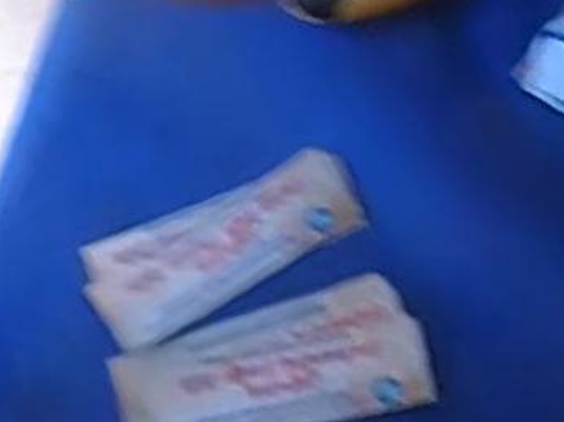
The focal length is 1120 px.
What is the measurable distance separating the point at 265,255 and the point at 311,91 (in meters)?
0.074

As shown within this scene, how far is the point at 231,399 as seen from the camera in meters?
0.398

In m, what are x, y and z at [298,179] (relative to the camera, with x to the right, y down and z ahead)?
(0.006, -0.012, 0.425)

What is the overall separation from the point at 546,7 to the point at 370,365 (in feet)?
0.537

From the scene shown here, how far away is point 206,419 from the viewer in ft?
1.300

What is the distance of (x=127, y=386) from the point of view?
39.8 centimetres

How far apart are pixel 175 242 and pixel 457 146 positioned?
0.117 meters

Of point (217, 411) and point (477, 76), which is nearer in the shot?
point (217, 411)

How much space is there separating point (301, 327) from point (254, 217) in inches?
1.80

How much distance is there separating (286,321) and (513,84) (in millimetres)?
131

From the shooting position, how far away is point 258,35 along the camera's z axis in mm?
451

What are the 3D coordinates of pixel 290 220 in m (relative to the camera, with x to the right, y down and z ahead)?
(0.003, 0.004, 0.422)

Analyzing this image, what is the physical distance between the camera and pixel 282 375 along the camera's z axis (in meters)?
0.401

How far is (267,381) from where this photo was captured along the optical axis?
400 mm

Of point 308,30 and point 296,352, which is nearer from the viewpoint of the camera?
point 296,352

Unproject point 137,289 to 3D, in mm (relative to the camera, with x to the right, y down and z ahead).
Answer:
(-53, 29, 411)

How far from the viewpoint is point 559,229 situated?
42.7 cm

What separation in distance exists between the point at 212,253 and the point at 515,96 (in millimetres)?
134

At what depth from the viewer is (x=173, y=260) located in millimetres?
417

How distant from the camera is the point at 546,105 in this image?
437 millimetres
